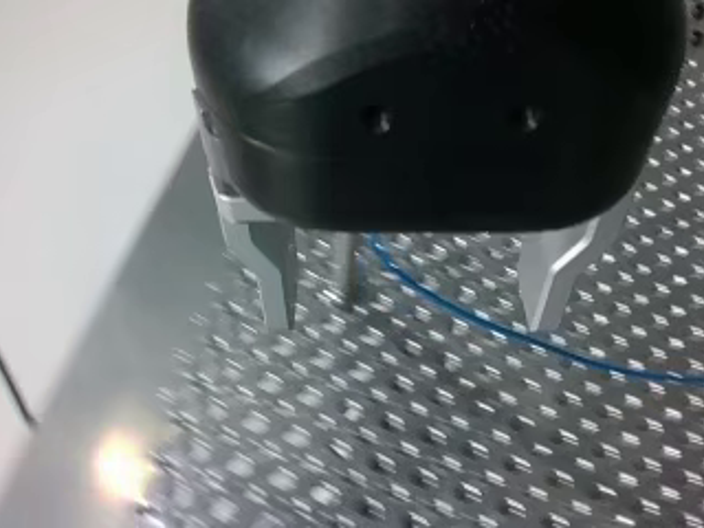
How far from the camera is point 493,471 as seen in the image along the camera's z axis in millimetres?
306

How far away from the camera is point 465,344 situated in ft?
1.107

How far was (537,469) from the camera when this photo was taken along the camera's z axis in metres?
0.308

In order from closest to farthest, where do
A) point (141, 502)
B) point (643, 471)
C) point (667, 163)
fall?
point (141, 502), point (643, 471), point (667, 163)

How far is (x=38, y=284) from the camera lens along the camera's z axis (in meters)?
0.336

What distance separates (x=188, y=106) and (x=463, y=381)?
0.227m

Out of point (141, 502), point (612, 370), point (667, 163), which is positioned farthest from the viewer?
point (667, 163)

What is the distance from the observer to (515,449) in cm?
31.2

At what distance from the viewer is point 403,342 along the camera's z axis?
335 mm

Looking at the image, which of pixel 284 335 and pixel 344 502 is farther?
pixel 284 335

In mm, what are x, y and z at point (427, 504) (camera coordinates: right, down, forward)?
(34, 108, 296)

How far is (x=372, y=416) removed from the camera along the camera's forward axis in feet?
1.033

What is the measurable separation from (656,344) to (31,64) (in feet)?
1.278

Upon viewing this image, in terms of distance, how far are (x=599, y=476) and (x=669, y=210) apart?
0.173 metres

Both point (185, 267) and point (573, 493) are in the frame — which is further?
point (185, 267)

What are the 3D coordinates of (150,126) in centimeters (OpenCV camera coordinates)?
(-11.6, -7.9, 39.2)

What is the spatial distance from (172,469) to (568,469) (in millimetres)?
181

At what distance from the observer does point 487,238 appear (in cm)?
37.1

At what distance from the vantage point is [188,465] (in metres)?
0.297

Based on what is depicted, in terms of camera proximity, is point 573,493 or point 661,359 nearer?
point 573,493

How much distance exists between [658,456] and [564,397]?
1.99 inches

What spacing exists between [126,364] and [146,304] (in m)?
0.032

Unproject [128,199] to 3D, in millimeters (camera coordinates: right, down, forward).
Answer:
(-121, -35, 365)
